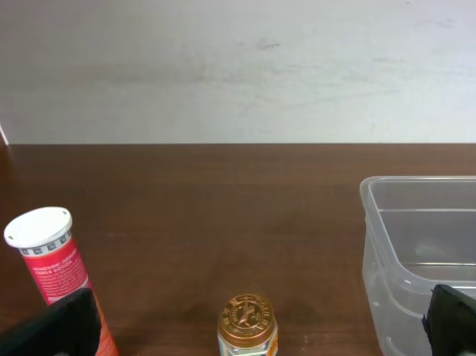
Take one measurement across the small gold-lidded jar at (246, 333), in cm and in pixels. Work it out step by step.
True size ≈ 4.2 cm
Endpoints: (218, 333), (277, 333)
Apparent size = 277 - 218 = 59 px
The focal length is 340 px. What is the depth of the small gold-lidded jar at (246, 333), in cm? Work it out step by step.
Distance from the camera = focal length × true size / apparent size = 340 × 4.2 / 59 = 24.2 cm
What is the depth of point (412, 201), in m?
0.300
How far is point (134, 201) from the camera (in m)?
0.481
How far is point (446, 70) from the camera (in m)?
0.562
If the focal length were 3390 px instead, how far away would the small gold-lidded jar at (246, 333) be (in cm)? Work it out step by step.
Distance from the camera = focal length × true size / apparent size = 3390 × 4.2 / 59 = 241.3 cm
